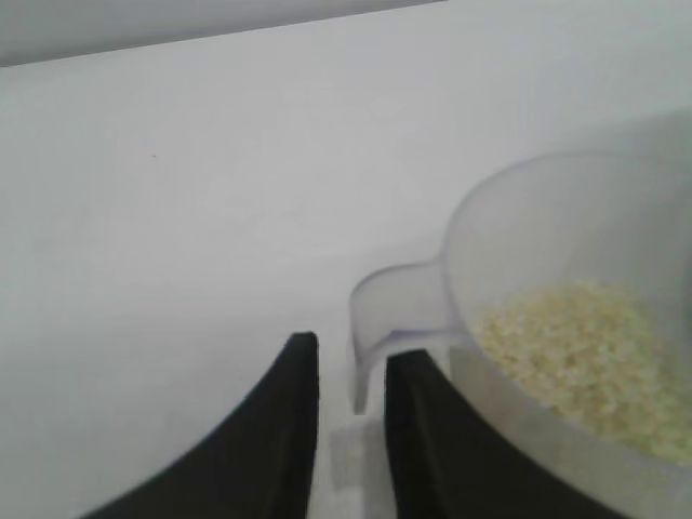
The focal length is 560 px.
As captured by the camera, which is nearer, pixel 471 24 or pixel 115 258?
pixel 115 258

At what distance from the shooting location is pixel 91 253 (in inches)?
8.41

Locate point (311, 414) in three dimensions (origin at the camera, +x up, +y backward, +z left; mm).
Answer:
(-31, -103, 8)

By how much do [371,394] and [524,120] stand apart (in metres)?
0.160

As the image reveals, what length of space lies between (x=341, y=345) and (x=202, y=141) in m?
0.132

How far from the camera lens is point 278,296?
0.195 meters

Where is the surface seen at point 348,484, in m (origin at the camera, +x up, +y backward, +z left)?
(-0.064, -0.150, 0.001)

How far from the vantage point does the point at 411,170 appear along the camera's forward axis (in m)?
0.241

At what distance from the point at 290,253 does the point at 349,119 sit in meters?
0.091

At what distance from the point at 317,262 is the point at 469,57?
168mm

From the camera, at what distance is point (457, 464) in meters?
0.074

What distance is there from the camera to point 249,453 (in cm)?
7.5

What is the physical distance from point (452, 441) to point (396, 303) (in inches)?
4.45

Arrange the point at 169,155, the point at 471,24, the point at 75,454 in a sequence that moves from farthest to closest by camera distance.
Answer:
the point at 471,24, the point at 169,155, the point at 75,454

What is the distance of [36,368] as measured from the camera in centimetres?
18.0

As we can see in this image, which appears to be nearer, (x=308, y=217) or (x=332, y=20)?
(x=308, y=217)

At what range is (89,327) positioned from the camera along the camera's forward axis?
190 mm

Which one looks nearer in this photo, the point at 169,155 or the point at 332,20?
the point at 169,155

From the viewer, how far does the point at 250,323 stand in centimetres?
18.8

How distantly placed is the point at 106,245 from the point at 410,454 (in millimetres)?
166

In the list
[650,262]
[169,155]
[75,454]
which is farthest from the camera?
[169,155]

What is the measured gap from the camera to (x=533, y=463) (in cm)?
7.6

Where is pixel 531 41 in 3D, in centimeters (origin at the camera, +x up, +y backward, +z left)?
(11.5, -31.9, -10.1)
